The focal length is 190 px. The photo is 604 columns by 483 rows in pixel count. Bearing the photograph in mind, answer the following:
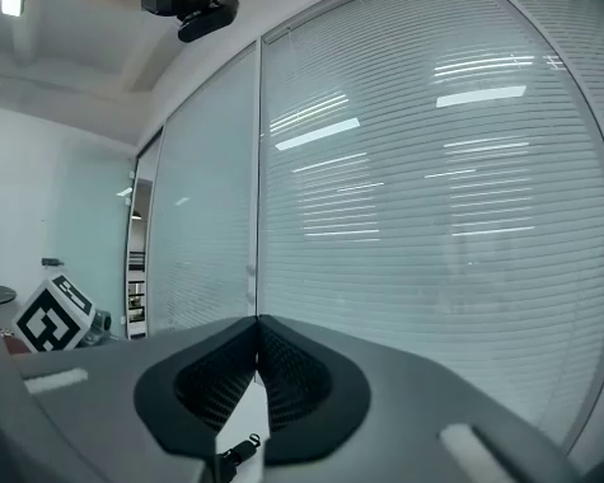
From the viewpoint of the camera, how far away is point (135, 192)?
2.045 m

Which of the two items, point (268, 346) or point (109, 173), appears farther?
point (109, 173)

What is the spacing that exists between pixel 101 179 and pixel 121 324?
2076 millimetres

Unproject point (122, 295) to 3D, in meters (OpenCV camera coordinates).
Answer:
(-2.439, 0.825, 1.933)

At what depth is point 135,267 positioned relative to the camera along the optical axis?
2108 mm

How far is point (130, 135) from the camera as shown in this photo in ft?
6.201

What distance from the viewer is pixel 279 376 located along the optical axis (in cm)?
8.6

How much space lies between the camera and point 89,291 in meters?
1.523

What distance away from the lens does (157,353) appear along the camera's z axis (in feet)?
0.183

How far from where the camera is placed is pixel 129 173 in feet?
6.434

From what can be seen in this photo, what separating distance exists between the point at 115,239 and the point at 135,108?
6.895 feet

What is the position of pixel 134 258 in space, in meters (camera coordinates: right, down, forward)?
(-2.346, 0.293, 2.089)

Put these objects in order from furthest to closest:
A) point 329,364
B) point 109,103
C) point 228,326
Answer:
point 109,103
point 228,326
point 329,364

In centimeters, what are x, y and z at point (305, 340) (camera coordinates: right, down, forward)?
(0.3, 4.4, 8.3)

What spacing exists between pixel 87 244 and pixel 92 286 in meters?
0.562

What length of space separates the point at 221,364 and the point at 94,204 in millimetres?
3068

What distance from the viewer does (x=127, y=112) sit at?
5.845 feet

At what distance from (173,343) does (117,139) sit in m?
3.396

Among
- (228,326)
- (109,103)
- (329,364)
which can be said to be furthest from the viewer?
(109,103)

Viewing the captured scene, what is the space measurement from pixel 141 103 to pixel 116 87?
0.514 metres

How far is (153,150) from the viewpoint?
181.4cm

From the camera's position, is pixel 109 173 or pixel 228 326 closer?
pixel 228 326
